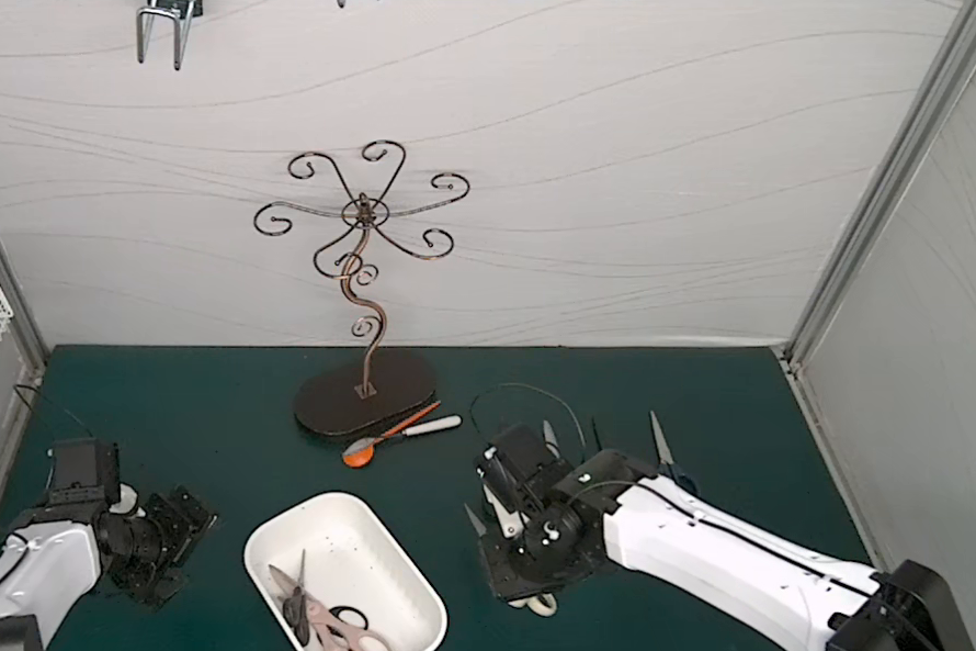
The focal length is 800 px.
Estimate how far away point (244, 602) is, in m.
0.914
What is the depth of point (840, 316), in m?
1.183
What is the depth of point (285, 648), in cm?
88.3
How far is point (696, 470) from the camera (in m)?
1.100
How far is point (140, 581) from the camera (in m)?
0.842
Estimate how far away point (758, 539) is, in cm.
54.9
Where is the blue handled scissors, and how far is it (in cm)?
(665, 453), 111.5 cm
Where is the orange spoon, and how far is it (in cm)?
(358, 453), 111.3 cm
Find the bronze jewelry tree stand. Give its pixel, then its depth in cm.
(376, 394), 116.5 cm
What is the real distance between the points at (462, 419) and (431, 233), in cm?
33.0
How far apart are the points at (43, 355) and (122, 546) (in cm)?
62.0
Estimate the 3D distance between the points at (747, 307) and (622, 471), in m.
0.707
